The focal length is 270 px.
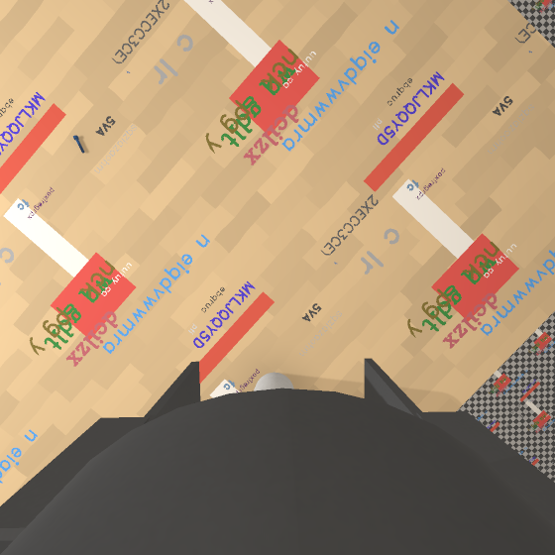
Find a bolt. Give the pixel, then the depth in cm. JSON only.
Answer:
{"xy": [78, 143], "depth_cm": 30.2}

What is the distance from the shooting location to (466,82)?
301 mm

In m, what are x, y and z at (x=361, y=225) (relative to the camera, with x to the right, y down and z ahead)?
(0.096, -0.060, 0.311)

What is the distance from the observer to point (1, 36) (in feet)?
0.979

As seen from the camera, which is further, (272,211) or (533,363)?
(533,363)

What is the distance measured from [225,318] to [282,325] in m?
0.068

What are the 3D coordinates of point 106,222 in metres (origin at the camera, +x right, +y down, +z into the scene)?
(-0.196, -0.063, 0.311)

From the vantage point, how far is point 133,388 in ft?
1.061

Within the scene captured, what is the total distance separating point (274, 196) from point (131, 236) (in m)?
0.170

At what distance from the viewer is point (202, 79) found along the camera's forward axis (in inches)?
11.86

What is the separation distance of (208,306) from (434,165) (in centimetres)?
30.5

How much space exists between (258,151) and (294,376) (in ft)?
0.865

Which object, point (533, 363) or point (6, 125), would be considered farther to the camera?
point (533, 363)

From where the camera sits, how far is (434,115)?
304 millimetres

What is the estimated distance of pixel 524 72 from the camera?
30.1 cm

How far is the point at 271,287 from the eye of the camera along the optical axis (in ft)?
1.036

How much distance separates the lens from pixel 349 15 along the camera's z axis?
0.297m
